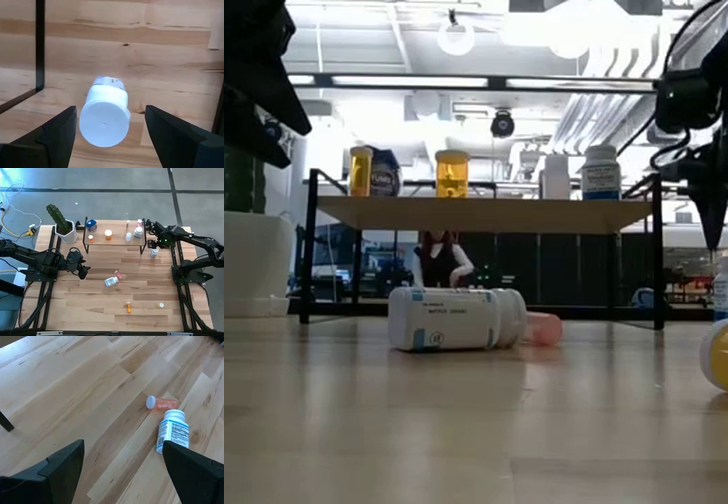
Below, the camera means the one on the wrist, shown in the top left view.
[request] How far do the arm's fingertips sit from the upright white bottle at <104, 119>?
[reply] 1.4 centimetres
